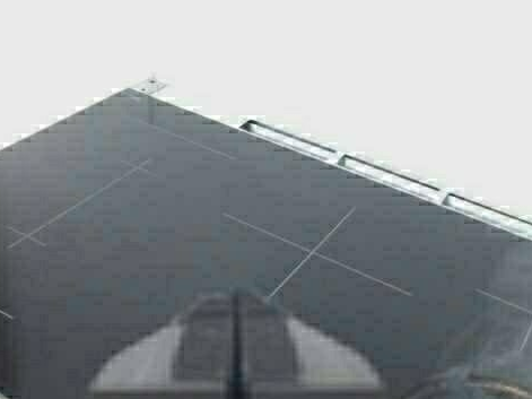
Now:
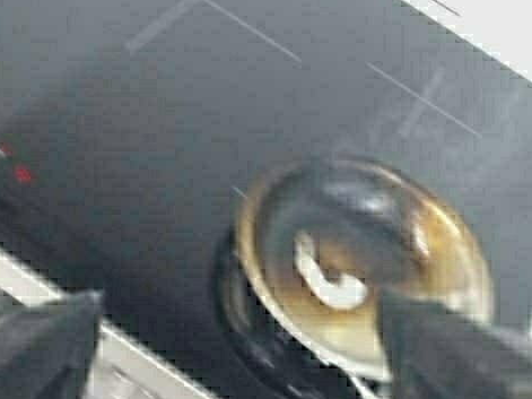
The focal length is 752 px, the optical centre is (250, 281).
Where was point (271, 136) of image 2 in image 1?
[399, 369]
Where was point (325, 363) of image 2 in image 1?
out of view
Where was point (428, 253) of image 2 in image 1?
out of view
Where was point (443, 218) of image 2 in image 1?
out of view
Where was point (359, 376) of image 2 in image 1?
out of view
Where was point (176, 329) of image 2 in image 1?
out of view
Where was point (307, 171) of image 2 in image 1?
[436, 397]
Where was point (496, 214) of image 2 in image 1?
out of view
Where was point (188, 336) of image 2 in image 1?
out of view
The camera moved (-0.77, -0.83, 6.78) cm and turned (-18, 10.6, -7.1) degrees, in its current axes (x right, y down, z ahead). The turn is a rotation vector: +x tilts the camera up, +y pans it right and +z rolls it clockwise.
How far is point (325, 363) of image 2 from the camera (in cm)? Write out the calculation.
In image 1: out of view, so can't triangulate
Depth by eye ≈ 49.3 cm
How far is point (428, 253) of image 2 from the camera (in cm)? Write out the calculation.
In image 1: out of view, so can't triangulate
Depth by eye ≈ 57.3 cm
